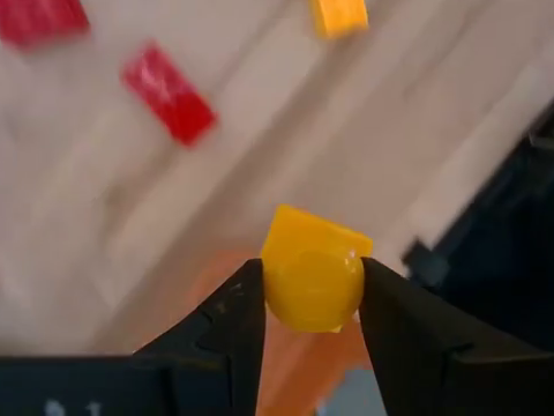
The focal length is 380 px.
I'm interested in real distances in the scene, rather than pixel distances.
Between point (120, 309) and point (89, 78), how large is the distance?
6.64 inches

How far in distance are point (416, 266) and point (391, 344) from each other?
0.960 ft

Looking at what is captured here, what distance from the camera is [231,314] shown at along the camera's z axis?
2.76 inches

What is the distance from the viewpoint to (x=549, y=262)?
36.0 centimetres

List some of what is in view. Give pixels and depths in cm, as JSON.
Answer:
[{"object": "small yellow block", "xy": [312, 276], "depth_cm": 9.5}]

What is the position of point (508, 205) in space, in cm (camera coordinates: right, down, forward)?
(21.7, -0.3, 34.9)

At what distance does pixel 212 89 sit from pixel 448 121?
20.6 centimetres

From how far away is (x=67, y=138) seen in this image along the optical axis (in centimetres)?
24.8

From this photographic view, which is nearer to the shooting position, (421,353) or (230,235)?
(421,353)

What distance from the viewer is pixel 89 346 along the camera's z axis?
286 mm

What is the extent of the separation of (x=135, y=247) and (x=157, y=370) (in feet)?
0.859

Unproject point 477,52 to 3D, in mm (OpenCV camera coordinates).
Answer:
(171, -133, 320)

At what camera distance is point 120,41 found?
0.800ft

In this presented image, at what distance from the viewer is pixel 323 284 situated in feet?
0.311

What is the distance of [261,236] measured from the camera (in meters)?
0.305

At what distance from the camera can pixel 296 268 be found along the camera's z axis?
0.311 feet

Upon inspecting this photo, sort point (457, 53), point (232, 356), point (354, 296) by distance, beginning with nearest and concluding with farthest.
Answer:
point (232, 356) < point (354, 296) < point (457, 53)

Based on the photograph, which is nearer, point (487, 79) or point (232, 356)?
point (232, 356)
